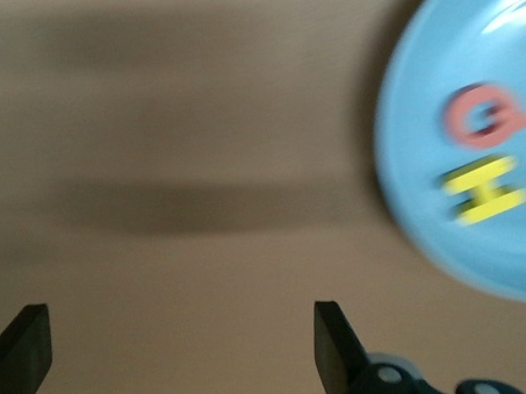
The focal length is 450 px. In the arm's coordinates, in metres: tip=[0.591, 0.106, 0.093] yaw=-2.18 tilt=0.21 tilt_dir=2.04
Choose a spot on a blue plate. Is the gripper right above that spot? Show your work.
Blue plate: at (480, 119)
Going straight down, the gripper lands at: (208, 201)
Error right in the picture: about 0.139 m
Error up in the picture: about 0.051 m
Picture right, in the arm's axes = (cos(yaw), sin(yaw)) = (cos(-2.18), sin(-2.18)) = (-0.572, -0.820)
Picture up, in the arm's axes = (-sin(yaw), cos(yaw)) = (0.820, -0.572)
Move = error right * picture right + error up * picture up = 0.139 * (-0.572, -0.820) + 0.051 * (0.820, -0.572) = (-0.038, -0.143) m
New position = tip + move = (0.591, 0.106) + (-0.038, -0.143) = (0.553, -0.037) m
Distance to move = sqrt((-0.038)^2 + (-0.143)^2) = 0.148 m
Lined up (within 0.02 m)? 0.148 >= 0.02, so no
